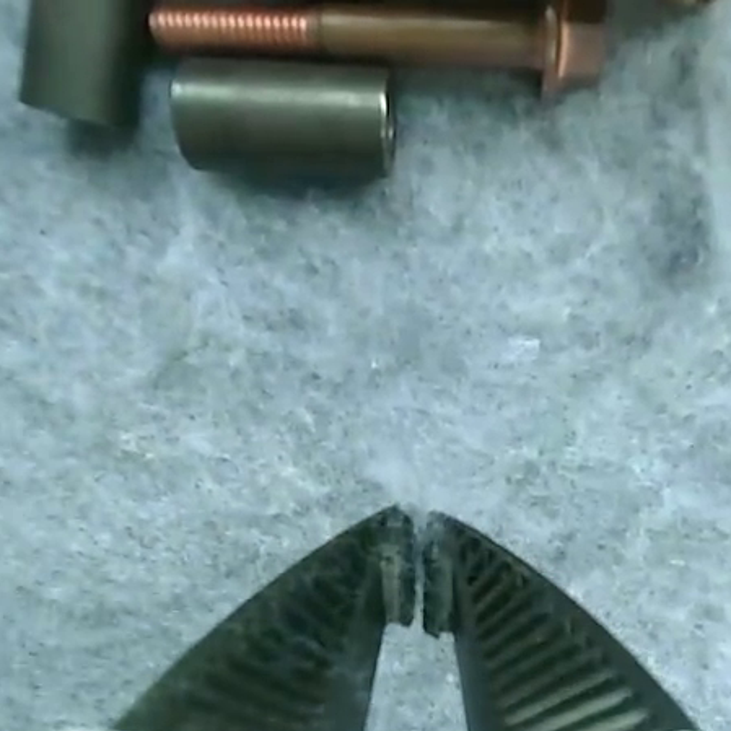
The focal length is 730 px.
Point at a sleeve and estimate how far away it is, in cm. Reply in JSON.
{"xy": [280, 114], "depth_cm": 11.8}
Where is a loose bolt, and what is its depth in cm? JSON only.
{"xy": [373, 28], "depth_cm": 11.9}
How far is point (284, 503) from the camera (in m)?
0.148
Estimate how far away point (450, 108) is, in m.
0.129
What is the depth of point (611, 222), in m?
0.131
